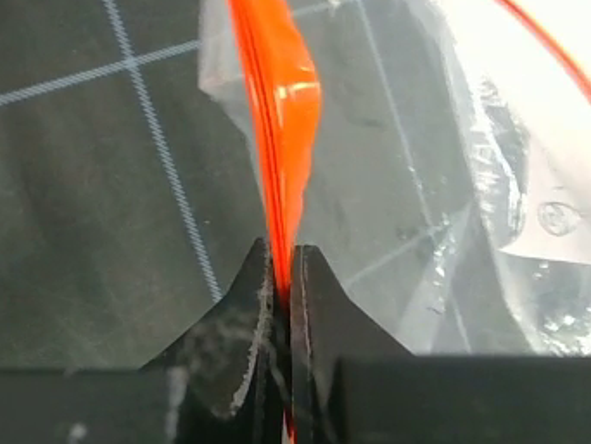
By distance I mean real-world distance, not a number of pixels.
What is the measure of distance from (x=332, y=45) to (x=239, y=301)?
19.0cm

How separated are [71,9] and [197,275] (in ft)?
0.321

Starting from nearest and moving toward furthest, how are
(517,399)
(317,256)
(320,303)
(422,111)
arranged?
(517,399) → (320,303) → (317,256) → (422,111)

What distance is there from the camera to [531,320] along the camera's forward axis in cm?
33.9

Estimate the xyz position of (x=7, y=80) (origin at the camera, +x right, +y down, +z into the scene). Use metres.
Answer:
(-0.087, -0.043, 0.203)

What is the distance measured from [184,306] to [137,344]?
0.79 inches

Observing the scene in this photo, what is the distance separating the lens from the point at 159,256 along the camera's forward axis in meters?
0.231

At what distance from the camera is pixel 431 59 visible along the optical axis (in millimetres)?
307

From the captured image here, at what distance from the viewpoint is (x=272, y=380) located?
8.2cm

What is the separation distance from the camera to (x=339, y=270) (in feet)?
0.902

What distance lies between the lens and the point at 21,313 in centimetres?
20.6

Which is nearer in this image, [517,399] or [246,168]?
[517,399]

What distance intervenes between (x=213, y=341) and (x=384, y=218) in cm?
20.5

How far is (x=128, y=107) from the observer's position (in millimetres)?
225

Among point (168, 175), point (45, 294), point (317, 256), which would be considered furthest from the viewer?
point (168, 175)

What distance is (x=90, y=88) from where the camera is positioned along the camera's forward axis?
0.715ft

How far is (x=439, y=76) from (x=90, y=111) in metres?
0.165

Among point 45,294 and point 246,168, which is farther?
point 246,168

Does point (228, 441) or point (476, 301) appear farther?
point (476, 301)

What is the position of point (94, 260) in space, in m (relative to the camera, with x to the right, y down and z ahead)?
(-0.064, 0.012, 0.218)

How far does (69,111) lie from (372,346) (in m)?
0.157

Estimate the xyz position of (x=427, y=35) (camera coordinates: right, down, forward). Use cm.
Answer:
(6.1, -8.6, 30.6)

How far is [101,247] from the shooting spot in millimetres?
220
